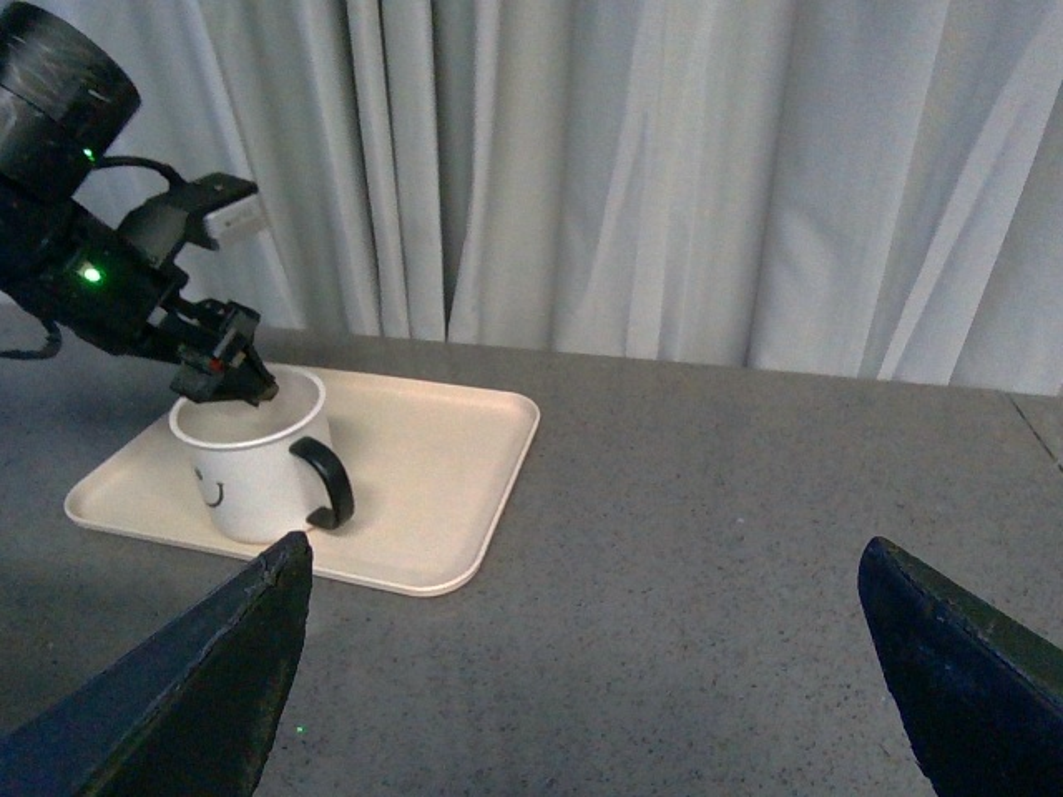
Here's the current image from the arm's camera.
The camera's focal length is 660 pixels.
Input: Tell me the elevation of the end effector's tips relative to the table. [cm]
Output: 23.8
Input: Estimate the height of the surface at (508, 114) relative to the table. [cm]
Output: 22.8
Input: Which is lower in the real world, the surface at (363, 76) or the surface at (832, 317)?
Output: surface at (832, 317)
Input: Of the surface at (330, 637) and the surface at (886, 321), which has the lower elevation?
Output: surface at (330, 637)
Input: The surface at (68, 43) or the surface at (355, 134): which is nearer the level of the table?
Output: surface at (355, 134)
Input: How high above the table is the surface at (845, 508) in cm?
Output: 0.0
